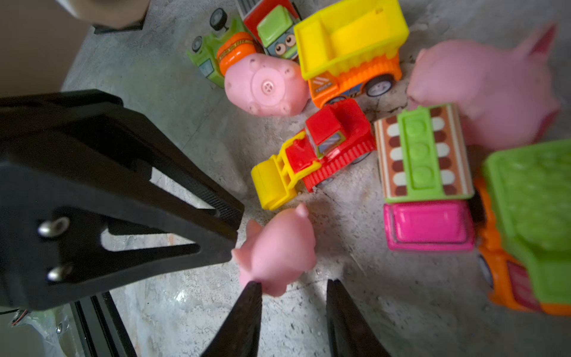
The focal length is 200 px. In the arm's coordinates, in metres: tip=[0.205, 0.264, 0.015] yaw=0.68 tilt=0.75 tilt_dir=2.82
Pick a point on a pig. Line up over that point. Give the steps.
Pig: at (278, 250)
Going straight down, the gripper lands at: (303, 280)
Error right in the image ≈ -0.004 m
Error up in the image ≈ 0.017 m
Image right, in the arm's axes = (cos(yaw), sin(yaw)) = (cos(0.68), sin(0.68)) = (0.778, 0.629)
Image up, in the arm's axes = (-sin(yaw), cos(yaw)) = (-0.629, 0.778)
Move = error right × image right + error up × image up = -0.004 × (0.778, 0.629) + 0.017 × (-0.629, 0.778) = (-0.014, 0.011) m
Target = tip + move = (0.205, 0.264) + (-0.014, 0.011) = (0.191, 0.275) m
Distance to move = √((-0.014)² + 0.011²) = 0.018 m
Lined up before the move (within 0.02 m)? 0.018 < 0.02, so yes
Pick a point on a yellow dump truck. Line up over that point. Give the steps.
Yellow dump truck: at (349, 46)
Going straight down, the gripper lands at: (303, 280)
Error right in the image ≈ 0.033 m
Error up in the image ≈ 0.101 m
Image right, in the arm's axes = (cos(yaw), sin(yaw)) = (cos(0.68), sin(0.68)) = (0.778, 0.629)
Image up, in the arm's axes = (-sin(yaw), cos(yaw)) = (-0.629, 0.778)
Move = error right × image right + error up × image up = 0.033 × (0.778, 0.629) + 0.101 × (-0.629, 0.778) = (-0.038, 0.099) m
Target = tip + move = (0.205, 0.264) + (-0.038, 0.099) = (0.167, 0.363) m
Distance to move = √((-0.038)² + 0.099²) = 0.106 m
Lined up before the move (within 0.02 m)? 0.106 ≥ 0.02, so no
